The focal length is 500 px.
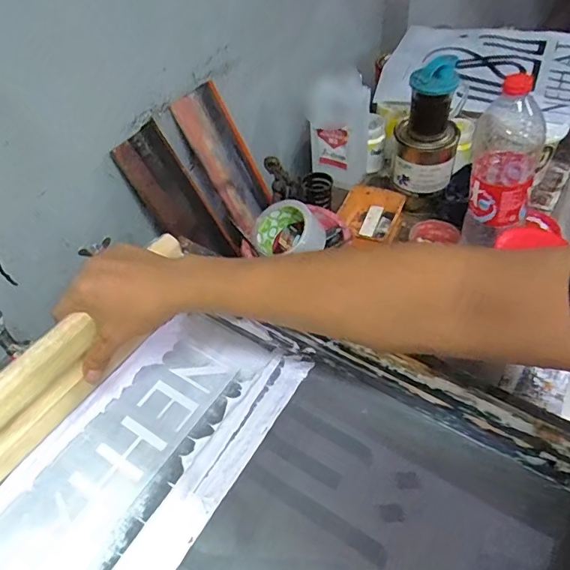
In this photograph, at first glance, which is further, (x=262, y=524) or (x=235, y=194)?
(x=235, y=194)

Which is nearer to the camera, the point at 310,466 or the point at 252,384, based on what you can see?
the point at 310,466

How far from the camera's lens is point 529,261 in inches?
11.74

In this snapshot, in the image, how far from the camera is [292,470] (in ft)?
1.524

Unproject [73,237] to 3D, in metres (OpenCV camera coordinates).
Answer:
(-0.289, -0.065, 0.682)

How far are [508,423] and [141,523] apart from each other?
13.29 inches

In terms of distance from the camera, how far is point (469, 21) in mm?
1933

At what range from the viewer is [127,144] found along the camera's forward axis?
66.8cm

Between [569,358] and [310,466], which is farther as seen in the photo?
[310,466]

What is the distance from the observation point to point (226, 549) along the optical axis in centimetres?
42.7

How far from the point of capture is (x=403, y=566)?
0.409 metres

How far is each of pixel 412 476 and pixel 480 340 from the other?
0.648 feet

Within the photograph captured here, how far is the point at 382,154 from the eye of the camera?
987 millimetres

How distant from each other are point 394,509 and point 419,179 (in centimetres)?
59.0

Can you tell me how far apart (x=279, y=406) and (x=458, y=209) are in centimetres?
53.8

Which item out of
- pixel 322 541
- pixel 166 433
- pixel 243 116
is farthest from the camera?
pixel 243 116

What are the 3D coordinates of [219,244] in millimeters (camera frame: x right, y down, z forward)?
(-103, -64, 780)

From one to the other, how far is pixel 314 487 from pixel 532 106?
1.712 ft

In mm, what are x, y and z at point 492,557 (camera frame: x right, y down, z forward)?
(170, 224, 410)

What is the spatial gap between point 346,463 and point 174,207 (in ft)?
1.433

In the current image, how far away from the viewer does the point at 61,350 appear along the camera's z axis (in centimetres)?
43.5

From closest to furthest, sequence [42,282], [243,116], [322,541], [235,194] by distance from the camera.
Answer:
[322,541] < [42,282] < [235,194] < [243,116]

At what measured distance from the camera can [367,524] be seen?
43.2 cm
